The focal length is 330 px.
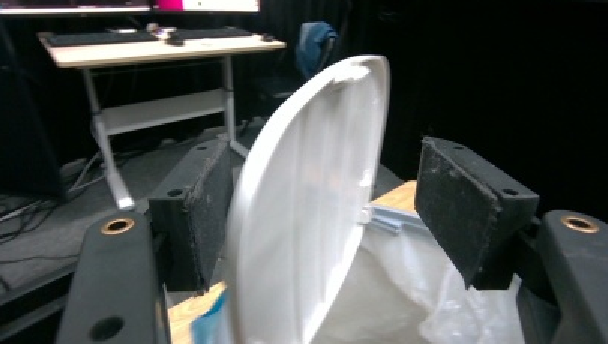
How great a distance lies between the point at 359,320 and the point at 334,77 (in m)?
0.26

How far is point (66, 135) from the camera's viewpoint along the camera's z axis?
172.7 centimetres

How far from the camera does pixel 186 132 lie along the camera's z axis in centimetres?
226.2

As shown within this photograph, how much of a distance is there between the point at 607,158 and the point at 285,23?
2.03 meters

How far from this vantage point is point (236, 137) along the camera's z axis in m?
2.40

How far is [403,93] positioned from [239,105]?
1.27 metres

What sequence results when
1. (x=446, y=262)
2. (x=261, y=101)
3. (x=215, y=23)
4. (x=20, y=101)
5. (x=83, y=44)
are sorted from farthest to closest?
(x=261, y=101) > (x=215, y=23) > (x=83, y=44) > (x=20, y=101) > (x=446, y=262)

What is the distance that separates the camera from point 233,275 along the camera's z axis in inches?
3.39

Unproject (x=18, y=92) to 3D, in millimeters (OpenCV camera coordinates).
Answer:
(-1049, -293, 1186)

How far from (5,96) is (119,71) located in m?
0.60

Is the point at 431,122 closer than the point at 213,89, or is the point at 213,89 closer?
the point at 431,122

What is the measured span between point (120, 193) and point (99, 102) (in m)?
0.51

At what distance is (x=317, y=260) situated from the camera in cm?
18.5

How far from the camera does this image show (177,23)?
1.80 metres

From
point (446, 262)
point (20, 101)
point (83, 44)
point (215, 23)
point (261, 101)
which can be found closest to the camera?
point (446, 262)

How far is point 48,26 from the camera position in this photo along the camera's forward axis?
1454 millimetres

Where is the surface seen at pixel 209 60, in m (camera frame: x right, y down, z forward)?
(-0.606, -0.713, 2.080)

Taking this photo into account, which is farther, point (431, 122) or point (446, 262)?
point (431, 122)

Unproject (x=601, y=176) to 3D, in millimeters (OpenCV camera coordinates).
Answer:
(808, 12, 880)

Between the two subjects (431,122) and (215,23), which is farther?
(215,23)

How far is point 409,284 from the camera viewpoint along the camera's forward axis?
10.31 inches

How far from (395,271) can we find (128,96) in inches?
77.00

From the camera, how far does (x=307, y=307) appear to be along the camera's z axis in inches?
7.24
